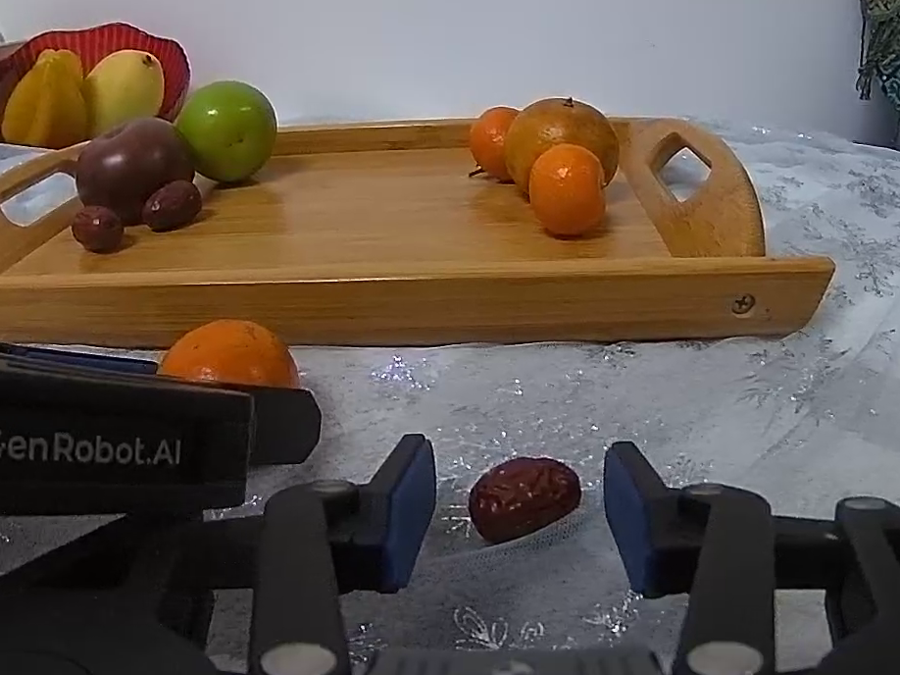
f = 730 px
Of the wrinkled red date at [521, 493] and the small orange at [564, 180], the more compact one in real life is the wrinkled red date.
the depth move for the wrinkled red date at [521, 493] to reach the small orange at [564, 180], relative to the camera, is farther
Vertical direction in the photo, the wrinkled red date at [521, 493] to the small orange at [564, 180]: up.
the wrinkled red date at [521, 493] is the destination; in depth from the camera, the larger brownish-orange fruit at [553, 122] goes closer
Vertical direction of the larger brownish-orange fruit at [553, 122] from the wrinkled red date at [521, 493] in the frame: up
